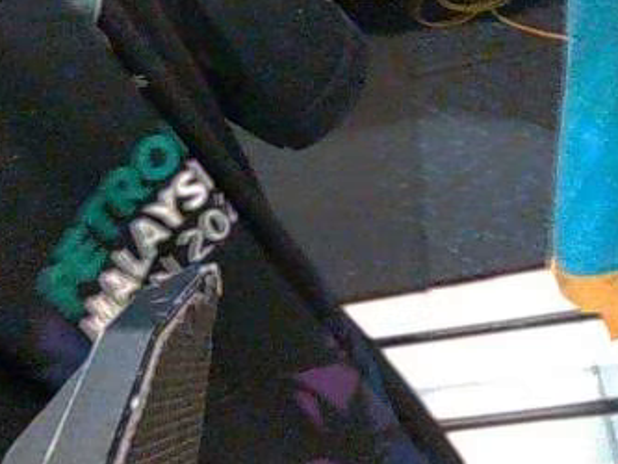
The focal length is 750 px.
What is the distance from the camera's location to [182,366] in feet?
0.309

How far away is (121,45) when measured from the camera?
1.101 ft

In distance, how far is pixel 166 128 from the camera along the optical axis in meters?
0.357

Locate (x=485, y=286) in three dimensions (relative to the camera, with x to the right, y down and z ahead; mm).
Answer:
(234, 72, 984)

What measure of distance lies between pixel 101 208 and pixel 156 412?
0.269m

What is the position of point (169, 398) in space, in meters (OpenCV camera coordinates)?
(-0.016, 0.019, 0.089)

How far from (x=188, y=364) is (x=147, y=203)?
0.880ft

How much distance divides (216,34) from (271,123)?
0.068 m

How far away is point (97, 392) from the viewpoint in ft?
0.279

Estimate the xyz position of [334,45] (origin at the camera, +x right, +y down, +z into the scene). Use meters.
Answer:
(0.016, -0.111, 0.445)

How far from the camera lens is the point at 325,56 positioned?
1.447ft

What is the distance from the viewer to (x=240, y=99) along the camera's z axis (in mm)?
435

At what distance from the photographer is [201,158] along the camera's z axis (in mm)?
385

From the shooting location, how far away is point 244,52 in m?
0.413

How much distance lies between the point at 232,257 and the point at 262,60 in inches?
4.37

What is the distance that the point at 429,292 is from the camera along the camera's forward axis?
3.291 feet
